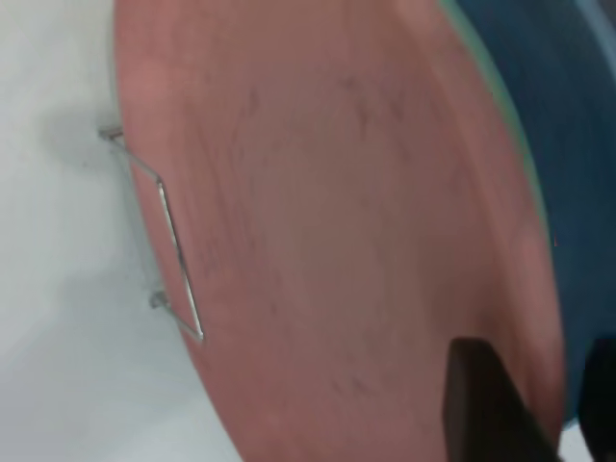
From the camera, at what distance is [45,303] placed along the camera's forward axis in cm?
28.6

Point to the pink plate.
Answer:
(327,222)

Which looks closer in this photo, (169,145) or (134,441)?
(169,145)

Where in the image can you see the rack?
(178,246)

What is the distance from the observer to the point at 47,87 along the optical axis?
0.272m

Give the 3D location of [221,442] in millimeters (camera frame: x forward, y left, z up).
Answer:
(334, 46, -117)

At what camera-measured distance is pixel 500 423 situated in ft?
0.301

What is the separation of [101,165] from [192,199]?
57mm

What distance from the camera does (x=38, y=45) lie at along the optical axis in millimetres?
268

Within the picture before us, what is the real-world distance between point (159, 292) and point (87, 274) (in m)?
0.037

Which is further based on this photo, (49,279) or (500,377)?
(49,279)

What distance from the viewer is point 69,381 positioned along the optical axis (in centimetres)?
29.6

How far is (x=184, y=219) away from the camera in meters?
0.267

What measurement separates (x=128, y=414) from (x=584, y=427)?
9.59 inches

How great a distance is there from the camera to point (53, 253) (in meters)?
0.284

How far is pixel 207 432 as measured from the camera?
33.0cm

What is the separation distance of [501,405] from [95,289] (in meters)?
0.240

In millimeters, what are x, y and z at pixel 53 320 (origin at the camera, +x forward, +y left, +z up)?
(288, 122, -41)

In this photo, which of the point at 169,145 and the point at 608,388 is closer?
the point at 608,388
